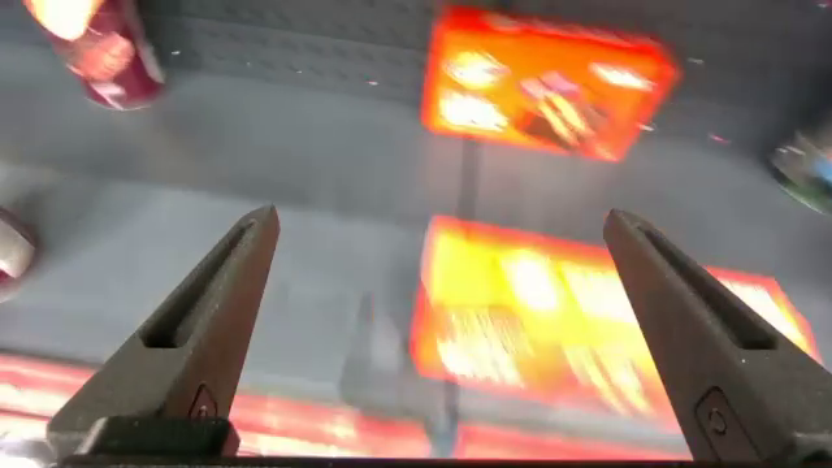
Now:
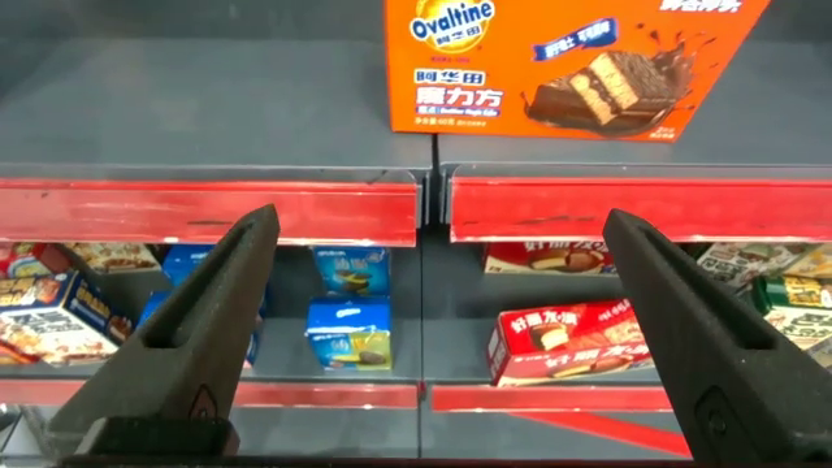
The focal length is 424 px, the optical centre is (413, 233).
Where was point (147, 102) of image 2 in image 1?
hidden
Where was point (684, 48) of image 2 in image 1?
hidden
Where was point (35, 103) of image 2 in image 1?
[92, 273]
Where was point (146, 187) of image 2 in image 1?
hidden
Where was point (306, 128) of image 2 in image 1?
[335, 340]
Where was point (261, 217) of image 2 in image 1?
on the gripper
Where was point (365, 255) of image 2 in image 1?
hidden
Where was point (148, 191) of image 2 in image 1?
hidden
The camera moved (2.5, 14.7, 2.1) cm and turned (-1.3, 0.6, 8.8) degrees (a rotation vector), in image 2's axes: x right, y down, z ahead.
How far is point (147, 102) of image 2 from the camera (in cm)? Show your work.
In image 1: hidden, so can't triangulate
Estimated depth ≈ 29.0 cm
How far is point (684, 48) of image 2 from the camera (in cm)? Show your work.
In image 1: hidden, so can't triangulate
Estimated depth ≈ 22.2 cm
